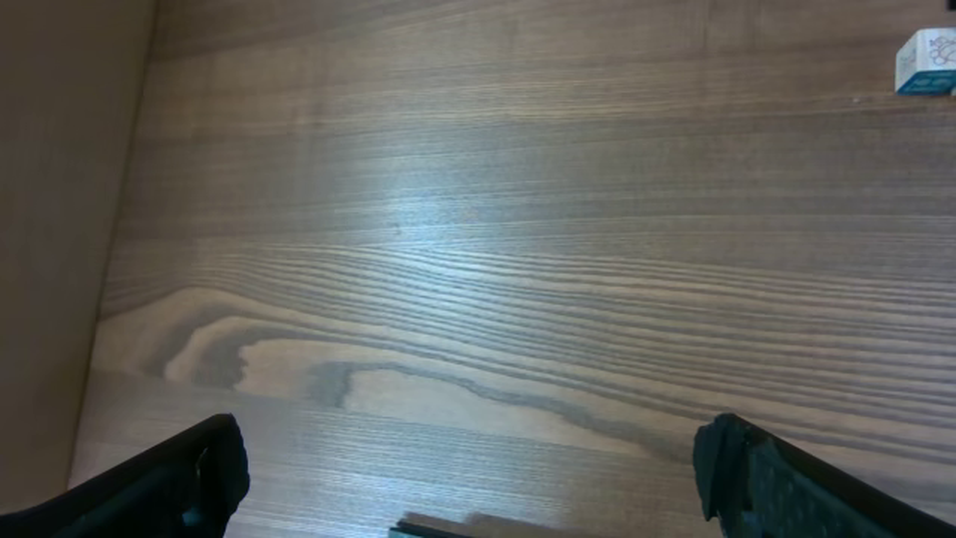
In the direction the gripper is pointing, how far off is the white cube?
Approximately 0.284 metres.

Would you need to slide right to line up with the white cube?
Yep.

Teleop check: in the wrist view, should I jog up or down to line up with the white cube, and how far?
0.061 metres up.

